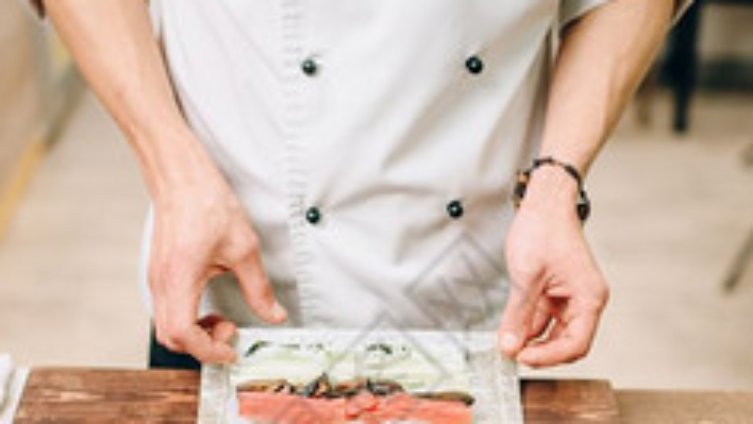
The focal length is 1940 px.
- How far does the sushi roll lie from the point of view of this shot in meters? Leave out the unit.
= 1.44
